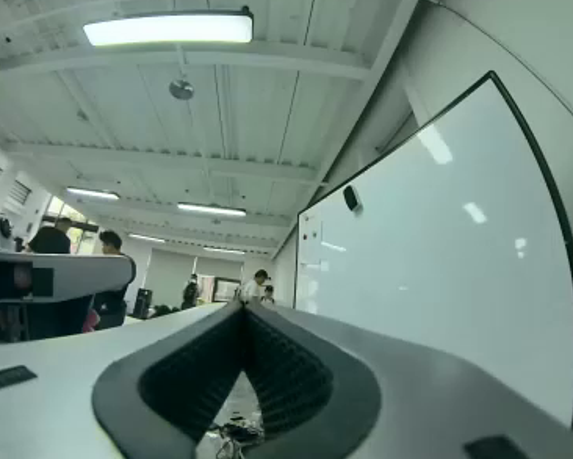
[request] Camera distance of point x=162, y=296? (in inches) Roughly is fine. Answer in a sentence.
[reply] From the viewpoint of this photo, point x=162, y=296 is 173in away.
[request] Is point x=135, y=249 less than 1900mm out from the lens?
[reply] No
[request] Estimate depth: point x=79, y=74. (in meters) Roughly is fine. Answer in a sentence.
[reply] From the lens, point x=79, y=74 is about 1.47m away.
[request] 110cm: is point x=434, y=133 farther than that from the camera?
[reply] No
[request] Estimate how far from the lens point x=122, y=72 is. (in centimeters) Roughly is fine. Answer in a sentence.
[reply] The estimated depth of point x=122, y=72 from the camera is 155cm.
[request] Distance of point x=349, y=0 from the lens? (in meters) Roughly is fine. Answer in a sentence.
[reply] The range from the camera to point x=349, y=0 is 1.12m.
